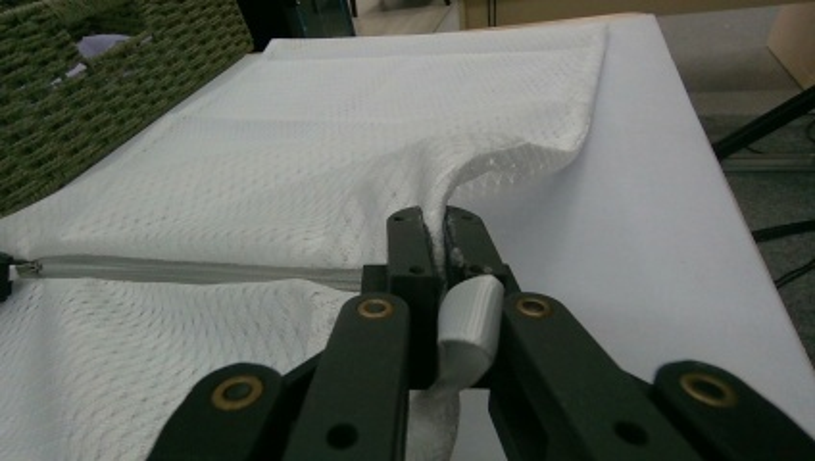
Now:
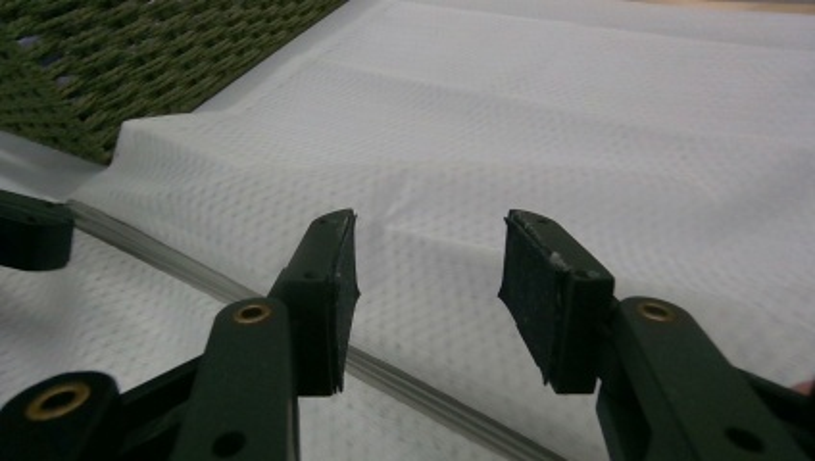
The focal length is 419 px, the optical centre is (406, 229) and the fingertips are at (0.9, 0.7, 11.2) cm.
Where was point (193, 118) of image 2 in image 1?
[78, 182]
